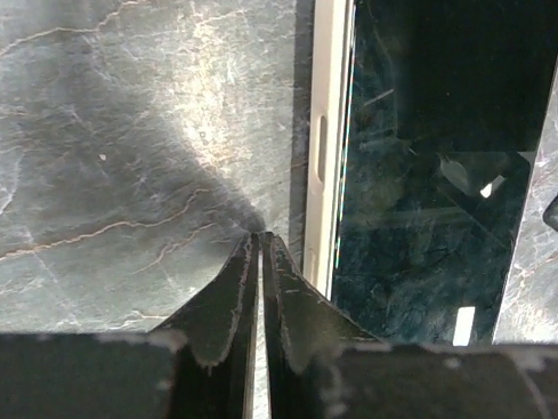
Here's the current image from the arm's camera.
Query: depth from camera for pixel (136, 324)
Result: 5.8 in.
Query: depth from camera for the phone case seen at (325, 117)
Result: 5.2 in.
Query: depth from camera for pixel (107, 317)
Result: 5.6 in.
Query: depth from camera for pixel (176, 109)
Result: 4.9 in.
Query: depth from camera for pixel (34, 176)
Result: 4.6 in.
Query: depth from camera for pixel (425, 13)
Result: 5.0 in.
